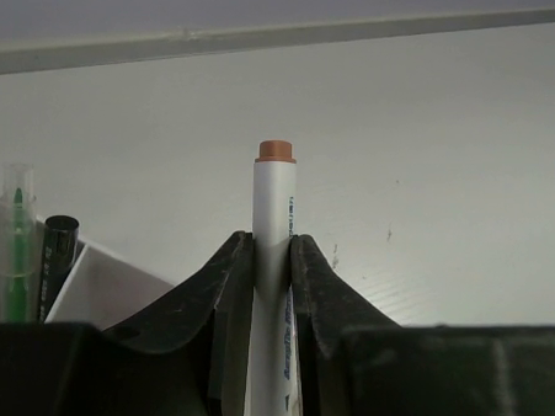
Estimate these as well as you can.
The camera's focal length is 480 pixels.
Identify the one nearer the gripper fingertips: the orange-brown cap at (272, 149) or the white three-compartment box at (103, 291).
the orange-brown cap
